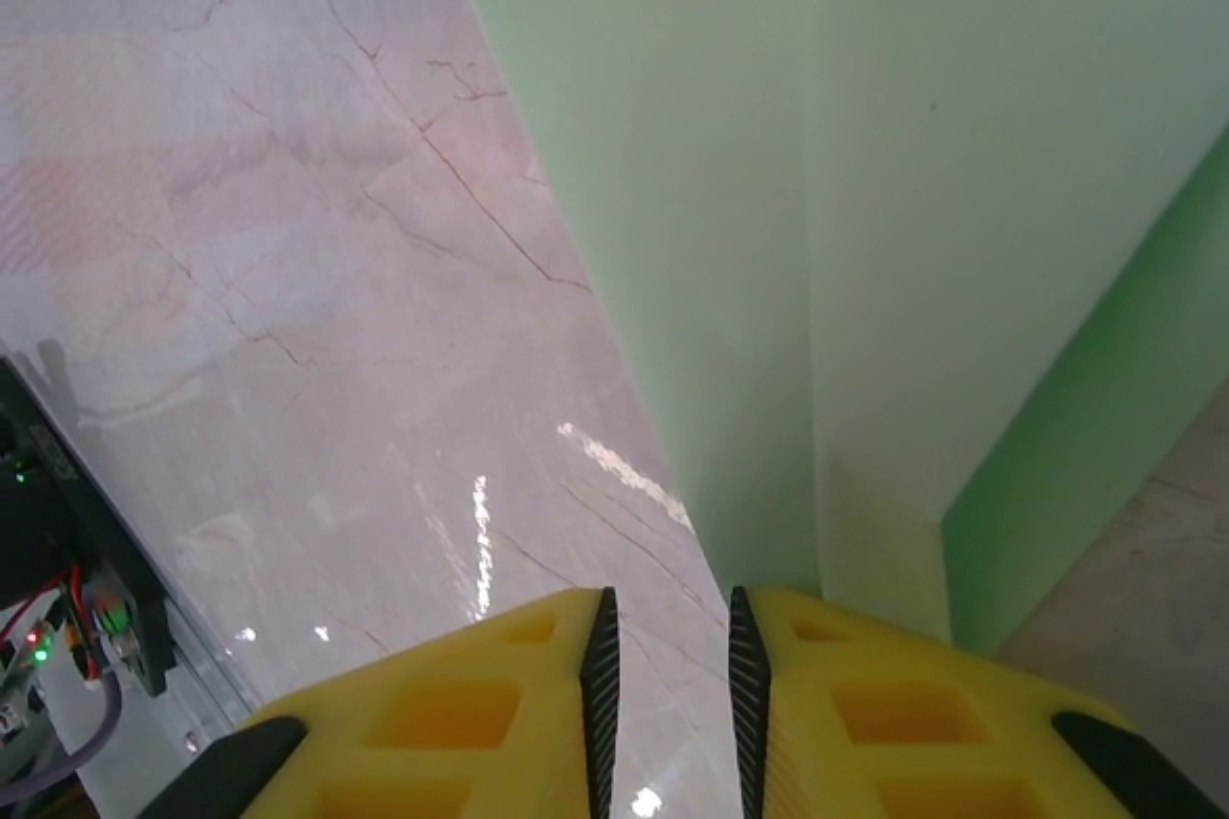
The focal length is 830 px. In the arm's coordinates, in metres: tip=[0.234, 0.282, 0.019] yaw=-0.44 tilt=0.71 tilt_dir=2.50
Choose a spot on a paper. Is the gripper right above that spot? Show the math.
Paper: at (943, 128)
Spot straight below the gripper: (730, 582)
Gap right in the picture ≈ 0.021 m
Gap up in the picture ≈ 0.055 m
Picture right, in the arm's axes = (cos(yaw), sin(yaw)) = (cos(-0.44), sin(-0.44)) = (0.905, -0.426)
Picture up, in the arm's axes = (-sin(yaw), cos(yaw)) = (0.426, 0.905)
Move = gap right × picture right + gap up × picture up = 0.021 × (0.905, -0.426) + 0.055 × (0.426, 0.905) = (0.042, 0.041) m
Goal = tip + move = (0.234, 0.282) + (0.042, 0.041) = (0.276, 0.323) m
Distance to move = √(0.042² + 0.041²) = 0.059 m
Lined up (within 0.02 m)? 0.059 ≥ 0.02, so no
